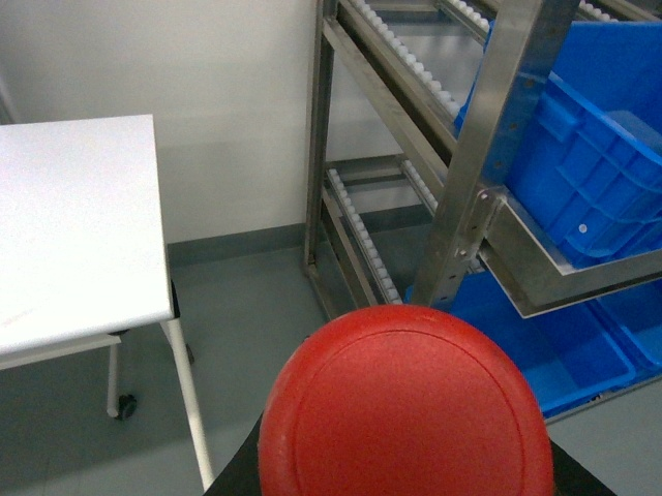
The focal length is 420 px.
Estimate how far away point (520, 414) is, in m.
0.07
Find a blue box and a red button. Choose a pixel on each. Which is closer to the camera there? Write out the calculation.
Blue box: pixel (595, 156), depth ≈ 45.0 cm
Red button: pixel (405, 409), depth ≈ 6.5 cm
Depths: 6.5 < 45.0
Closer: red button
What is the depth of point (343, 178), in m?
1.39
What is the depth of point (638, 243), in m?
0.50
